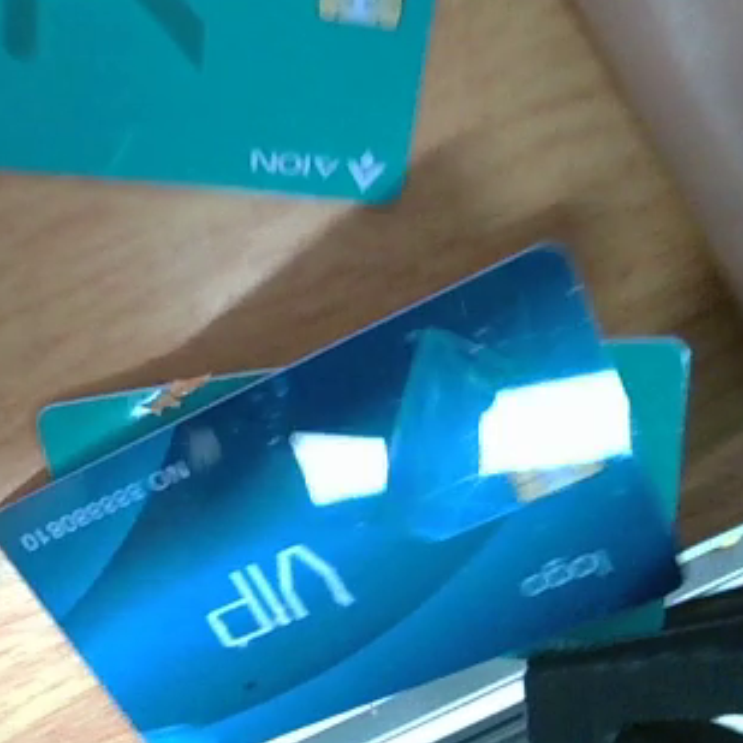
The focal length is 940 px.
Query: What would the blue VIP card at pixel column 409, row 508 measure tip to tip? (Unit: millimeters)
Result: The object referred to as the blue VIP card at pixel column 409, row 508 is roughly 83 millimetres long.
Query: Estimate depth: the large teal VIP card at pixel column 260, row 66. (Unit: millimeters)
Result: In this image, the depth of the large teal VIP card at pixel column 260, row 66 is roughly 117 millimetres.
